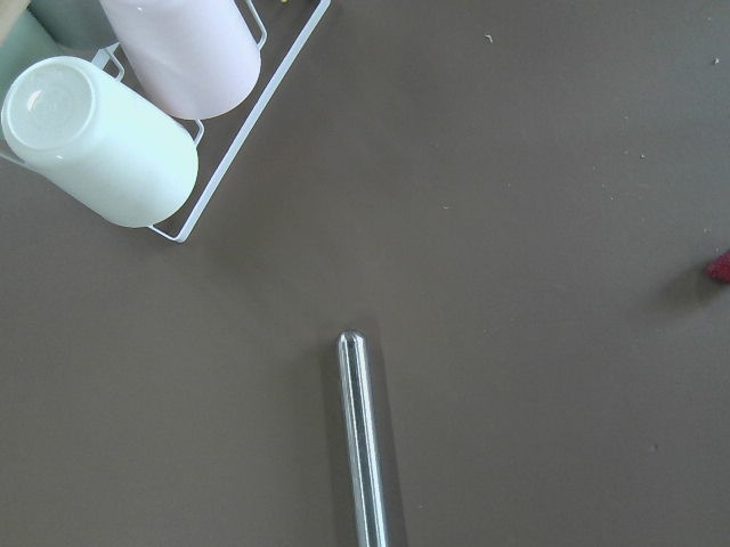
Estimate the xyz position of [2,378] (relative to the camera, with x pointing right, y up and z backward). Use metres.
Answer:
(-0.279, -0.079, -0.406)

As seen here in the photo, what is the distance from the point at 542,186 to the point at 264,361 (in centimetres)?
25.1

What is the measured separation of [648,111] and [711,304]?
0.510 feet

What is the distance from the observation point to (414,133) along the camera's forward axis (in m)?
0.41

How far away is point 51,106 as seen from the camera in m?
0.25

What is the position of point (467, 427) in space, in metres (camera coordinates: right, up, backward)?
(0.076, -0.113, -0.395)

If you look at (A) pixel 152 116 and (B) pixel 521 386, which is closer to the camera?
(A) pixel 152 116

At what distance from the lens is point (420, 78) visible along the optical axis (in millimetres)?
415

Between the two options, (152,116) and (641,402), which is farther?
(641,402)

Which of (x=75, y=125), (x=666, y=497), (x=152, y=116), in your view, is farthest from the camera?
(x=666, y=497)

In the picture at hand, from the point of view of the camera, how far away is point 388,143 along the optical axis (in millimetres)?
412

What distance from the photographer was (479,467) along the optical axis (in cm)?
39.3

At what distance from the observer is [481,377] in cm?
39.8

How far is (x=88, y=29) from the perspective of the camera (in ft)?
1.05

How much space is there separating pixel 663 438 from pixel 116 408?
0.41 m

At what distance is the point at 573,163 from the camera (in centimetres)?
40.8

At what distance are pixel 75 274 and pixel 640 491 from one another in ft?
1.50

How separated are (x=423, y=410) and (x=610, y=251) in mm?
186

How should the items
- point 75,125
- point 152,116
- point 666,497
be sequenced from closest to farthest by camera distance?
1. point 75,125
2. point 152,116
3. point 666,497

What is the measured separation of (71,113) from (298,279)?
196mm

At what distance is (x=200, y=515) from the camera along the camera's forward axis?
15.54 inches

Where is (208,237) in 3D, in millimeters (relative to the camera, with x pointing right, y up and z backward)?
(-122, 30, -410)
